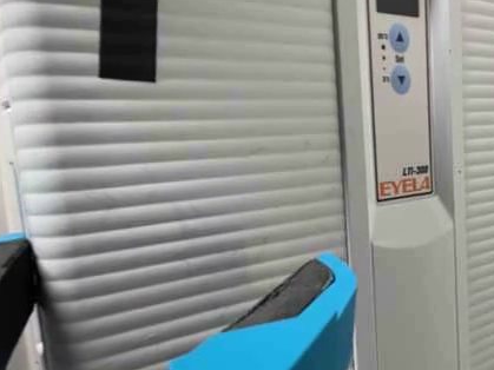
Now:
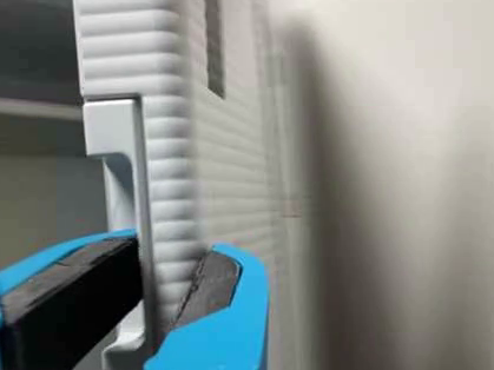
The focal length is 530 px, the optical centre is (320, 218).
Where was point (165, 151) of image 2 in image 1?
moved
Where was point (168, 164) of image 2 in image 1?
moved
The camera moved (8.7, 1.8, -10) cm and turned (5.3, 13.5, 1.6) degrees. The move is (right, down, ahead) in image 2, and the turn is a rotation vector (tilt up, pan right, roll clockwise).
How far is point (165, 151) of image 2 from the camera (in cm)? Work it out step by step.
Same point in image 1: it moved, so can't triangulate
Depth by eye ≈ 13.2 cm
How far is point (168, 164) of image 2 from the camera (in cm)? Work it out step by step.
Same point in image 1: it moved, so can't triangulate
Depth by eye ≈ 13.2 cm
